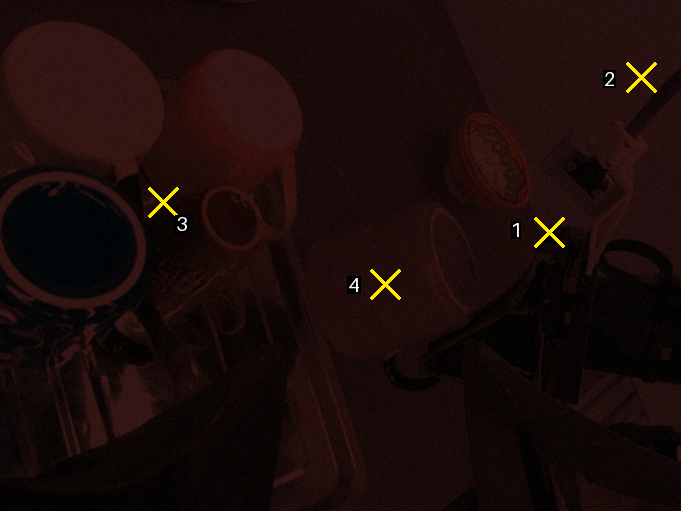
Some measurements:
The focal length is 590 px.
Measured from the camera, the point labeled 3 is 42.4 centimeters away.
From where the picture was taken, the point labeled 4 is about 34.6 centimeters away.
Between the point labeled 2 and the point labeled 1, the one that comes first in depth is the point labeled 1.
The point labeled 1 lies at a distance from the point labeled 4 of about 10.4 centimeters.
